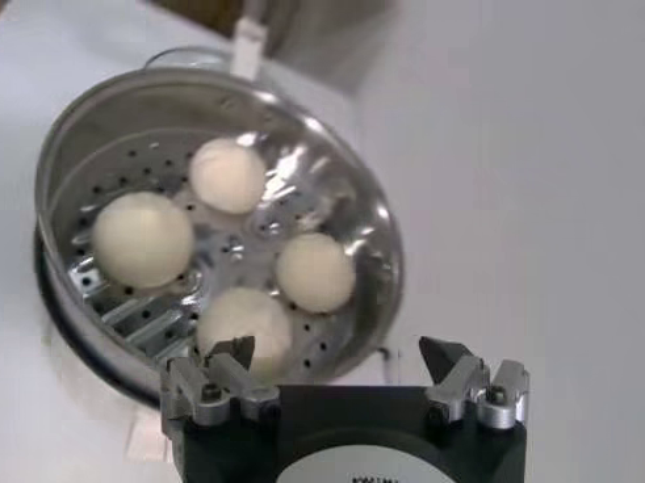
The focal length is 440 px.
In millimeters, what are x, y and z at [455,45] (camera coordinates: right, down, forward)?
(197, -292, 650)

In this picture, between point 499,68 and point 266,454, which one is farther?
point 499,68

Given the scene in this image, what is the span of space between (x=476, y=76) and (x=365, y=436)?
56.9 centimetres

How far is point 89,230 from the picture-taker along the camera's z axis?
1.122 feet

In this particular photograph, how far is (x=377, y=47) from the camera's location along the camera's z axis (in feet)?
2.946

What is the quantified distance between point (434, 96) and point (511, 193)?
255 millimetres

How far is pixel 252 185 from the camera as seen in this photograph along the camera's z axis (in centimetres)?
40.9

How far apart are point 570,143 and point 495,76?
16.9 cm

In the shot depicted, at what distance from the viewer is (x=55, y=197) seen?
327 mm

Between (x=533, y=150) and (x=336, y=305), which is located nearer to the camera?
(x=336, y=305)

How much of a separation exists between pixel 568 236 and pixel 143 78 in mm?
402

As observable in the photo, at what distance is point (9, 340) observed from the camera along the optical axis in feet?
1.315

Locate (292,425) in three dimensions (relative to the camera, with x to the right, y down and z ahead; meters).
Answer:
(-0.010, 0.059, 0.139)

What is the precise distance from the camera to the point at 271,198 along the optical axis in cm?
45.5

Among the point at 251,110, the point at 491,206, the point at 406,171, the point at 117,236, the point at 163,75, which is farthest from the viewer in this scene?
the point at 406,171

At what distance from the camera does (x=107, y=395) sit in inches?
16.29

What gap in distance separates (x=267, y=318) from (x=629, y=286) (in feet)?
0.946

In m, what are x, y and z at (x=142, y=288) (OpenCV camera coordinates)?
(-0.139, 0.036, 0.334)

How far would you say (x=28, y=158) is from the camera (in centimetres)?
51.2

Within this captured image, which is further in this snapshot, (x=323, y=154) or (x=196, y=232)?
(x=323, y=154)

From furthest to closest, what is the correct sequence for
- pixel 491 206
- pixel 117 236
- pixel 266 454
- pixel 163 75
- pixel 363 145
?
pixel 363 145 → pixel 491 206 → pixel 163 75 → pixel 117 236 → pixel 266 454

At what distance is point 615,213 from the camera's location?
1.219 feet

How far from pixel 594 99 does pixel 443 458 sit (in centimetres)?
41.7
